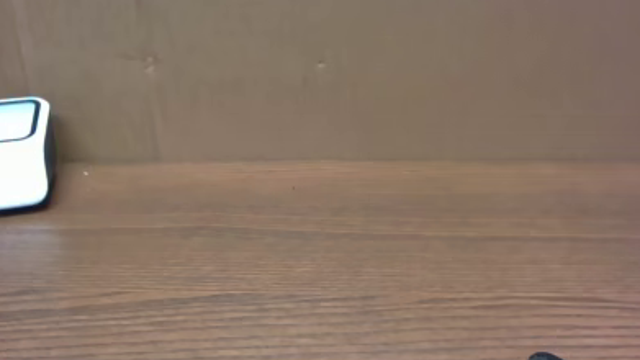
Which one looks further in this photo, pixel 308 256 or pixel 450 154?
pixel 450 154

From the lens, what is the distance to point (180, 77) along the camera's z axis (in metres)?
0.595

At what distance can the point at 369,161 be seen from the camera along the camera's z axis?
64.2 cm

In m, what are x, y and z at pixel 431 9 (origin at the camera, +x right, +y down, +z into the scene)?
(0.116, -0.180, 0.575)

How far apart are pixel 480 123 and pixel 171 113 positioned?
0.360 meters

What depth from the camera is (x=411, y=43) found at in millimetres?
590

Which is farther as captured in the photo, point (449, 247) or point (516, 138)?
point (516, 138)

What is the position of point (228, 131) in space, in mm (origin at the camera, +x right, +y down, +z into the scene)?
(-110, -58, 626)

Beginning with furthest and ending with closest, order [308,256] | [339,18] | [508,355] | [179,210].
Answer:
[339,18]
[179,210]
[308,256]
[508,355]

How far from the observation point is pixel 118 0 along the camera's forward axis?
556 mm

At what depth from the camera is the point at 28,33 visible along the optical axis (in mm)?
566

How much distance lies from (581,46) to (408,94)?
0.612 feet

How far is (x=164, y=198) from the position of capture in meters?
0.545

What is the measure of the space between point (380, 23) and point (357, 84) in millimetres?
70

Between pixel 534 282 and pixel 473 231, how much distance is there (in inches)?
3.16

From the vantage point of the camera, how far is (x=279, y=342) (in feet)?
1.177

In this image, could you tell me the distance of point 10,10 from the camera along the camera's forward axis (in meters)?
0.555

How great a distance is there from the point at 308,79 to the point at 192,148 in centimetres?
16.3

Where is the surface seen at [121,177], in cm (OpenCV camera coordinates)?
(-22.7, -0.3, 59.0)

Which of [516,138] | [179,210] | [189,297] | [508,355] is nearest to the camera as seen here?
[508,355]

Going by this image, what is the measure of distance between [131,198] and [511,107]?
43.4cm

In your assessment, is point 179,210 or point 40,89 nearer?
point 179,210

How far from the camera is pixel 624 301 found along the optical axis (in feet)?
1.356
